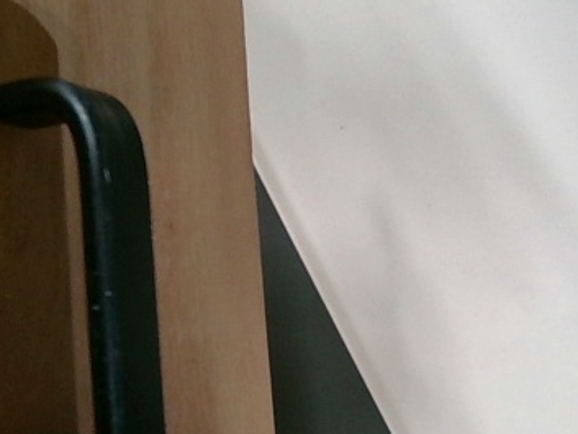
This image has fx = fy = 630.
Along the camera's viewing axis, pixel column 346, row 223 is 39.3 centimeters out.
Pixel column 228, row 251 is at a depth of 21.4 centimeters.
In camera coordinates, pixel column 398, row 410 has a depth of 37.0 centimeters.
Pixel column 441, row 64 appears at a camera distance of 36.5 centimeters.
